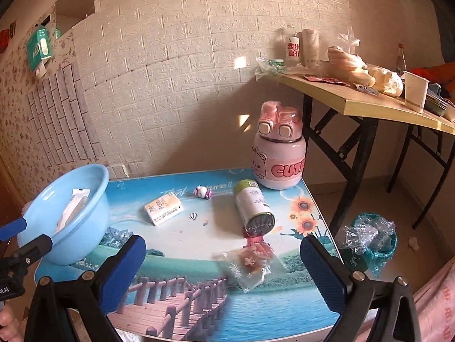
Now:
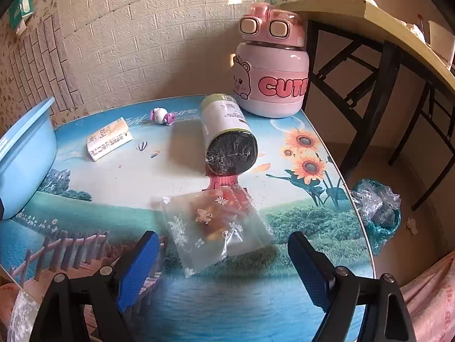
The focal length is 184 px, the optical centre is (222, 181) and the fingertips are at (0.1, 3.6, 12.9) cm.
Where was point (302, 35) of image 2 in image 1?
[300, 127]
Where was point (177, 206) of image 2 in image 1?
[232, 257]
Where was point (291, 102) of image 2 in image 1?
[294, 178]
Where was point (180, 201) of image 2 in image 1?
[233, 254]
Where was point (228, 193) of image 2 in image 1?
[259, 247]
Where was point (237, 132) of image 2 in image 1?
[263, 214]
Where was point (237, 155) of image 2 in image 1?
[263, 225]
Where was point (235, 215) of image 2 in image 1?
[265, 259]
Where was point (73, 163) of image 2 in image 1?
[132, 225]
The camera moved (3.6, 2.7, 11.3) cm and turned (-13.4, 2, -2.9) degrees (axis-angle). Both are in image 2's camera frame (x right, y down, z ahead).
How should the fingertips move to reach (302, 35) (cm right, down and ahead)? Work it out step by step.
In image 1: (300, 127)
Lens distortion: too large to triangulate
Depth ≈ 15.5 cm
Right of the camera ≈ 9.8 cm
Down from the camera ≈ -17.8 cm
Offset = (right, down, depth) − fingertips = (9.8, -17.8, 15.5) − (0.1, 3.6, 12.9) = (9.7, -21.4, 2.6) cm
If I closed now, would that point be between the fingertips? no
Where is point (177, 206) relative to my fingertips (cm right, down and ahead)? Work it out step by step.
In image 1: (232, 257)
Lens distortion: small
With the camera's turn undone = (232, 257) rotated by (13.4, -2, 2.9) degrees = (223, 210)
Shift in x = 223 − 177 = 46 px
Pixels from centre = 223 − 222 = 1 px
Depth = (focal length × move right − pixels from centre × move ahead) ÷ shift = (184 × 3.6 − 1 × 11.3) ÷ 46 = (662.4 − 11.3) ÷ 46 = 651.1 ÷ 46 = 14.2 cm
Right of the camera = (x − centre x) × depth ÷ focal length = (177 − 222) × 14.2 ÷ 184 = -3.5 cm
Down from the camera = (y − centre y) × depth ÷ focal length = (206 − 181) × 14.2 ÷ 184 = 1.9 cm
Offset = (right, down, depth) − fingertips = (-3.5, 1.9, 14.2) − (0.1, 3.6, 12.9) = (-3.6, -1.7, 1.3) cm
If I closed now, would that point be between the fingertips? no
